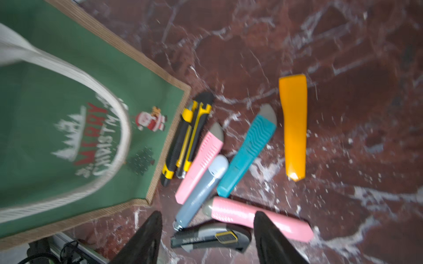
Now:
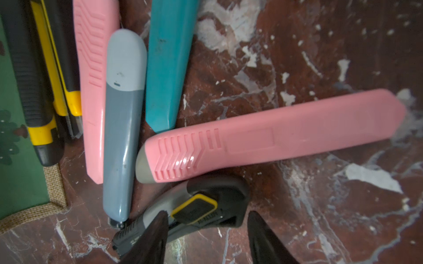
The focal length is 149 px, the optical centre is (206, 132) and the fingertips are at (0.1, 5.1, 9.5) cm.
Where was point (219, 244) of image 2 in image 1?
[227, 261]
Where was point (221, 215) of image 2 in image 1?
[236, 244]
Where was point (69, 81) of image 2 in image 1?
[190, 157]
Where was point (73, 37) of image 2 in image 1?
[199, 143]
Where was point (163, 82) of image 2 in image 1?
[230, 180]
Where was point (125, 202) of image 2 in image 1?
[190, 218]
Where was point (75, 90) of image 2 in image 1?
[190, 161]
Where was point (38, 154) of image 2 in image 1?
[164, 180]
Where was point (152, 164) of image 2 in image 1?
[213, 209]
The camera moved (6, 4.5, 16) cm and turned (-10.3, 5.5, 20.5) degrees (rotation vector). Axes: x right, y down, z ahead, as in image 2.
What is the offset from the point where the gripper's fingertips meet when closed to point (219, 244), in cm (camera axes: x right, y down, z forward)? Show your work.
In image 1: (227, 261)
Lens distortion: small, but non-square pixels can throw off triangulation
Estimated depth ≈ 12.3 cm
Right of the camera ≈ 1.1 cm
Down from the camera ≈ 8.6 cm
Offset = (right, down, depth) - fingertips = (1.1, 8.6, 12.3) - (0.1, 5.1, 9.5) = (1.0, 3.5, 2.8) cm
Between the fingers? no
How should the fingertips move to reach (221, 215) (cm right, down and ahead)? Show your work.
In image 1: (236, 244)
Lens distortion: small, but non-square pixels can throw off triangulation
Estimated depth ≈ 9.2 cm
Right of the camera ≈ 0.9 cm
Down from the camera ≈ 4.8 cm
Offset = (right, down, depth) - fingertips = (0.9, 4.8, 9.2) - (0.1, 5.1, 9.5) = (0.8, -0.3, -0.3) cm
Between the fingers? yes
